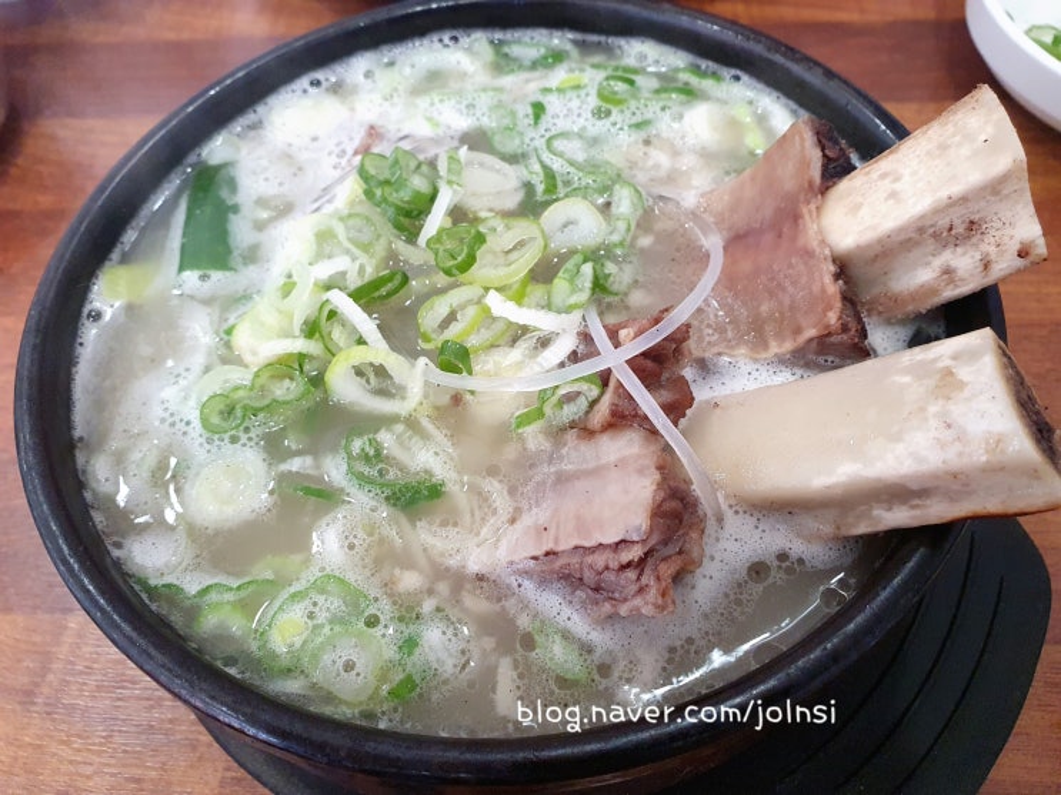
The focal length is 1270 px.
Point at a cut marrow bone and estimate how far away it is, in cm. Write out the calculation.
Pixel: (936, 211)
Edge pixels: (847, 283), (1018, 143)
Span in pixels = sqrt((1018 - 847)^2 + (283 - 143)^2) = 221 px
Physical span: about 3.8 cm
Depth = focal length * physical span / span in pixels = 1270 * 3.8 / 221 = 21.8 cm
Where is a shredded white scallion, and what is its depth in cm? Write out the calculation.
Pixel: (617, 353)
Edge pixels: (440, 384), (720, 273)
Span in pixels = sqrt((720 - 440)^2 + (384 - 273)^2) = 301 px
Physical span: about 5.7 cm
Depth = focal length * physical span / span in pixels = 1270 * 5.7 / 301 = 24.0 cm
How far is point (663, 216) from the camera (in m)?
0.28
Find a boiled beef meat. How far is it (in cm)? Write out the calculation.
Pixel: (776, 251)
Edge pixels: (750, 354), (807, 117)
Span in pixels = sqrt((807 - 750)^2 + (354 - 117)^2) = 244 px
Physical span: about 4.7 cm
Depth = focal length * physical span / span in pixels = 1270 * 4.7 / 244 = 24.5 cm
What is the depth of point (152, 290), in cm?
27.3
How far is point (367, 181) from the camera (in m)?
0.27
